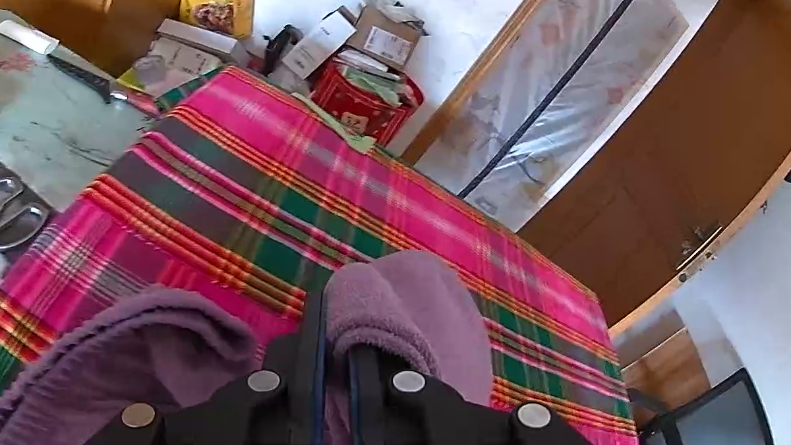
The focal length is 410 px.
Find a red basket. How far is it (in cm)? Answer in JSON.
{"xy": [356, 108], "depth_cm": 111.9}
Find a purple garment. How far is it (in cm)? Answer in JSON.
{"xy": [136, 340], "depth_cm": 17.7}
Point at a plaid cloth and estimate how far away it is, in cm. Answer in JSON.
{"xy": [239, 203], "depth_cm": 35.1}
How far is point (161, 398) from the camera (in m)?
0.185
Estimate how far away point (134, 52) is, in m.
1.038
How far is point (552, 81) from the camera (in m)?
1.503
